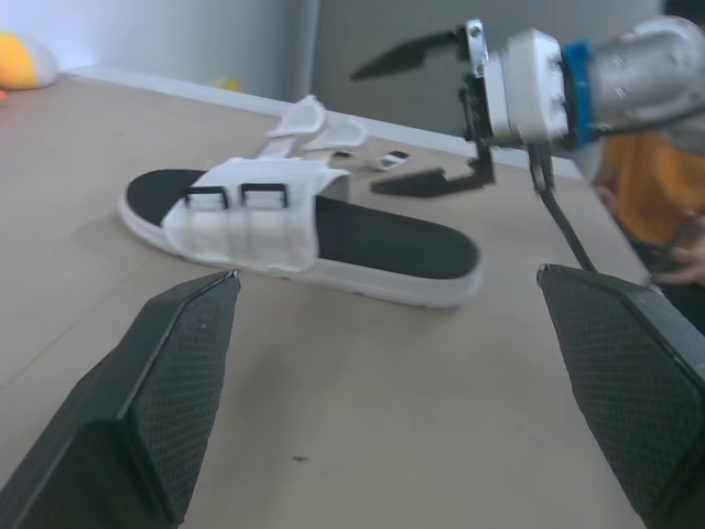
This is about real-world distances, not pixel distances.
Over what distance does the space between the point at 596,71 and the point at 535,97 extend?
38 mm

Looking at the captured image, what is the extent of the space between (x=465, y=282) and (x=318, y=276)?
88mm

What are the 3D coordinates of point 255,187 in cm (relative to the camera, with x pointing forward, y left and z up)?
(24.7, 5.7, 4.4)

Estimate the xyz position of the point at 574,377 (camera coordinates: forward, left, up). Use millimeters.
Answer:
(87, -45, -23)

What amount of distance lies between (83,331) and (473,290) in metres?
0.216

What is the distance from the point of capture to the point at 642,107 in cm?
23.6

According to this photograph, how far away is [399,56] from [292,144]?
0.167m

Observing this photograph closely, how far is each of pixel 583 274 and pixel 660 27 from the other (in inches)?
9.14

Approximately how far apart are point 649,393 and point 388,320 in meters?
0.185

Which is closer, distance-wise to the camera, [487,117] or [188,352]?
[188,352]

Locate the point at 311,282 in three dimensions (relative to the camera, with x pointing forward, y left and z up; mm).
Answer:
(261, 26, -11)

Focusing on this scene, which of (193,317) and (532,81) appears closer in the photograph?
(193,317)

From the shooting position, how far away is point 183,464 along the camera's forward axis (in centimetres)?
6.8

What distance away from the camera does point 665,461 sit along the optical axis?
0.061 m

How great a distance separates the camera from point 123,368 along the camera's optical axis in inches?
2.38

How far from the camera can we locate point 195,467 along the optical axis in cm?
7.3

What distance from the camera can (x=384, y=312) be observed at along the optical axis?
252mm

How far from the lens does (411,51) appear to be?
26.6 centimetres

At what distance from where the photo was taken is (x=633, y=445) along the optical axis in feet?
0.219

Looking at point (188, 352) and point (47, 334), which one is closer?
point (188, 352)

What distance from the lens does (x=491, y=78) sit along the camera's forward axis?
239 millimetres
